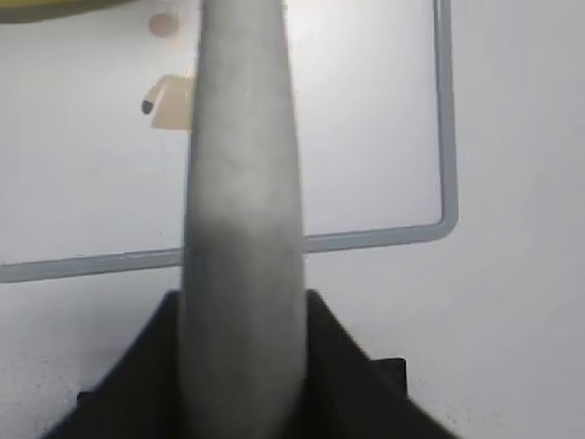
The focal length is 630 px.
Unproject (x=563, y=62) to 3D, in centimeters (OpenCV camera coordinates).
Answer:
(12.5, -7.3, 30.2)

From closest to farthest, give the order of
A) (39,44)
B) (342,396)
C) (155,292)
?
(342,396) → (39,44) → (155,292)

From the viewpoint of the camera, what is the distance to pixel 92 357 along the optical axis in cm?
29.3

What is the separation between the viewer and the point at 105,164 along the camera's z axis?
278mm

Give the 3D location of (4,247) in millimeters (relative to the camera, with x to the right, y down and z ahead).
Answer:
(-130, 13, 277)

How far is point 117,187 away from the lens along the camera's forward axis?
0.919 ft

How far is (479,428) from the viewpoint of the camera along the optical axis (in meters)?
0.319

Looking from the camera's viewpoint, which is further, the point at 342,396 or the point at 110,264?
the point at 110,264

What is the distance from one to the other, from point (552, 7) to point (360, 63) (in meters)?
0.093

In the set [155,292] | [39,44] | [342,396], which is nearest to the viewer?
[342,396]

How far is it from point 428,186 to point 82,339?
0.177m

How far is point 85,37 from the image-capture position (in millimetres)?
271

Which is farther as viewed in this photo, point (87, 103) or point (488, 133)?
point (488, 133)

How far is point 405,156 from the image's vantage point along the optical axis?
0.295 metres

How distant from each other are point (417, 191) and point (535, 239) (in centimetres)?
6.3

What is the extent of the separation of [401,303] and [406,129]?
8.3cm

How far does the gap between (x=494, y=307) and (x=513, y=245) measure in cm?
3.2

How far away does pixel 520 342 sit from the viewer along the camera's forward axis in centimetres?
31.5

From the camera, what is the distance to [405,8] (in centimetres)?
28.8

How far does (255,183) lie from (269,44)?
20 mm

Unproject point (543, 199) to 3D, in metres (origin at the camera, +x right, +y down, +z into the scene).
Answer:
(0.118, -0.010, 0.309)

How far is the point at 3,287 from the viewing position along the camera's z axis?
284 millimetres

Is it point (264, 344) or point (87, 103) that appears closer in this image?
point (264, 344)
